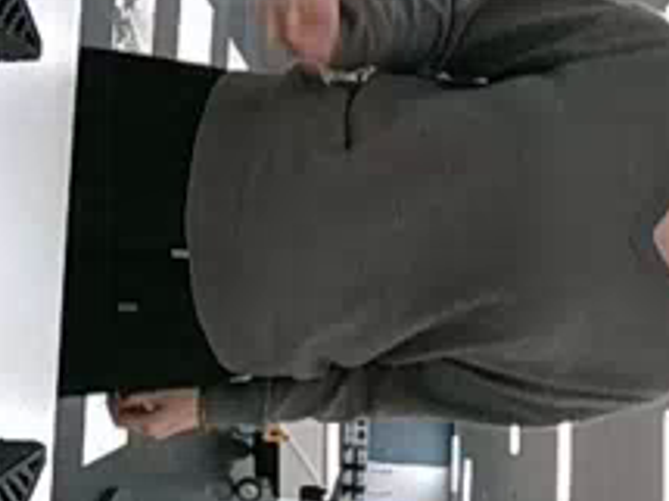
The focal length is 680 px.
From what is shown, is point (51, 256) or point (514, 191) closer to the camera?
point (51, 256)

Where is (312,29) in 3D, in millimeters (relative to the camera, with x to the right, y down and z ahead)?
(-24, -232, 708)

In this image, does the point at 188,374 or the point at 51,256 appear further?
the point at 188,374

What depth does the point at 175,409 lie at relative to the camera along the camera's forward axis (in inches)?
32.53

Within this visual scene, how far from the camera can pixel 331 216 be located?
682 millimetres

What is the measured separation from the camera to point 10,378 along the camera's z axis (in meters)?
0.537

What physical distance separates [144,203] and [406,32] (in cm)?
34.6

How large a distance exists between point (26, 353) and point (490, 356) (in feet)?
1.520

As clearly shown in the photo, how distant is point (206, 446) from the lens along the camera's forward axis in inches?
159.12

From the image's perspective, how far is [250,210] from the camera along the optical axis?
27.53 inches

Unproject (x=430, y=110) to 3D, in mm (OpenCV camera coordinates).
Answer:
(97, -144, 700)

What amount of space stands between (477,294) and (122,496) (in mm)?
2462

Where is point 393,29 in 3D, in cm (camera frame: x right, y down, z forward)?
(6.4, -24.5, 75.1)

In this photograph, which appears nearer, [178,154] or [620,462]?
[178,154]

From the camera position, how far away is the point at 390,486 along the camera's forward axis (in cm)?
1440.9

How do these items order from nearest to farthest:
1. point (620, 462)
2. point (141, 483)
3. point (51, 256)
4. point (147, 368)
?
1. point (51, 256)
2. point (147, 368)
3. point (141, 483)
4. point (620, 462)

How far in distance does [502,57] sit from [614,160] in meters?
0.171

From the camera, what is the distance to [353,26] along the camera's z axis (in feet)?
2.405

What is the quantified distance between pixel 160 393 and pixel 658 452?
4169 millimetres

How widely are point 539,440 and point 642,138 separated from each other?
23.063ft

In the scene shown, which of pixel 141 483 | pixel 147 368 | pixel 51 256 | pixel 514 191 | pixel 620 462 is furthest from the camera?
pixel 620 462

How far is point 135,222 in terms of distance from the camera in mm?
708

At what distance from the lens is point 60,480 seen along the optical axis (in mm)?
2181
